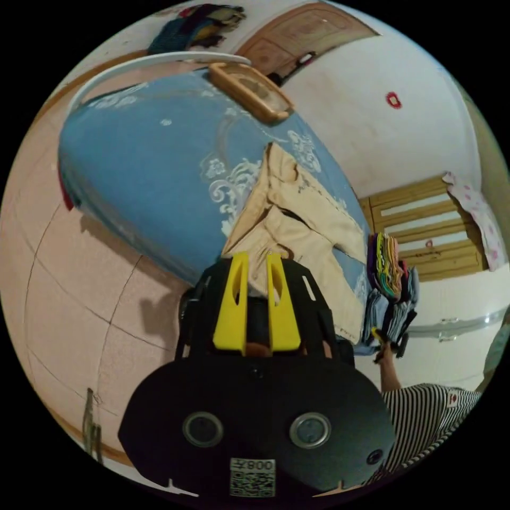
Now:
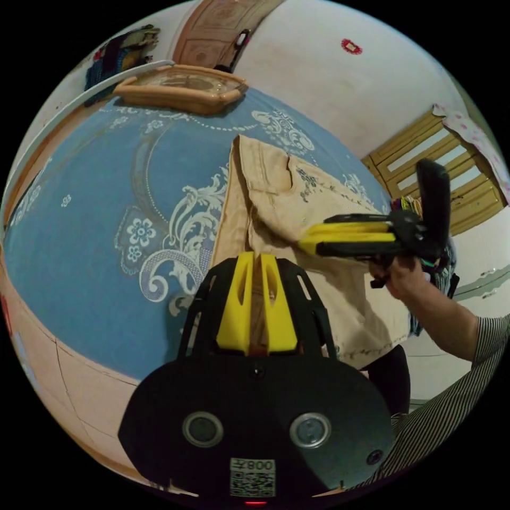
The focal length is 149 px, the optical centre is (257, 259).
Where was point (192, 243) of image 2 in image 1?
[240, 185]
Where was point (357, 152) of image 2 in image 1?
[359, 192]
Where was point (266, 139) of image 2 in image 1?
[290, 152]
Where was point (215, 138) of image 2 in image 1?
[263, 139]
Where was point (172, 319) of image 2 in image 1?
[220, 213]
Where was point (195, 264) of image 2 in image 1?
[240, 195]
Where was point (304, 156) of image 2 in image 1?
[311, 172]
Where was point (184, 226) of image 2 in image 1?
[239, 175]
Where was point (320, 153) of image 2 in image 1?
[323, 175]
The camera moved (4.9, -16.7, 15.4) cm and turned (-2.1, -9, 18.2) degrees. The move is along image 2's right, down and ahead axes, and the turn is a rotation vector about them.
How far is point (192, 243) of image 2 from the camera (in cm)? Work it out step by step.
In image 1: (240, 185)
Lens distortion: too large to triangulate
Estimated depth ≈ 20.6 cm
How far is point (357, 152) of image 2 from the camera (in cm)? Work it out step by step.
In image 1: (359, 192)
Lens distortion: too large to triangulate
Estimated depth ≈ 194.0 cm
